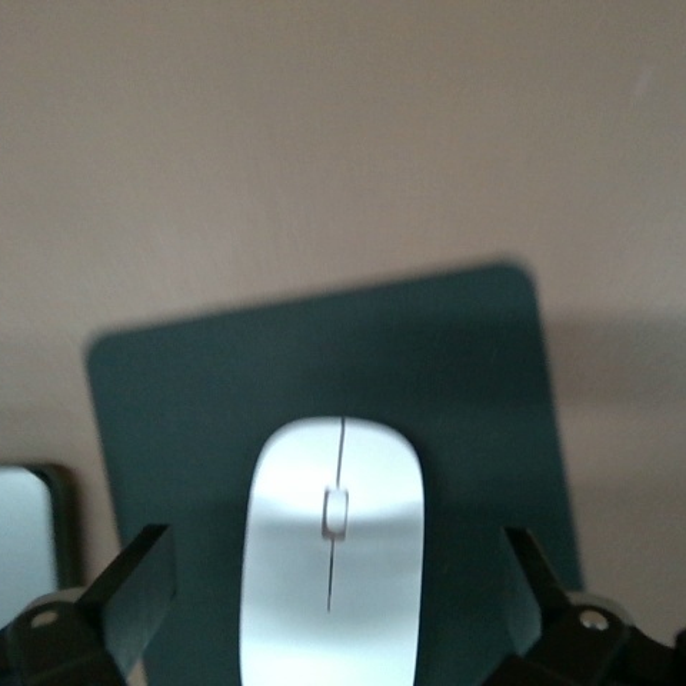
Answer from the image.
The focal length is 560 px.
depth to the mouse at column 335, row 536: 18 centimeters
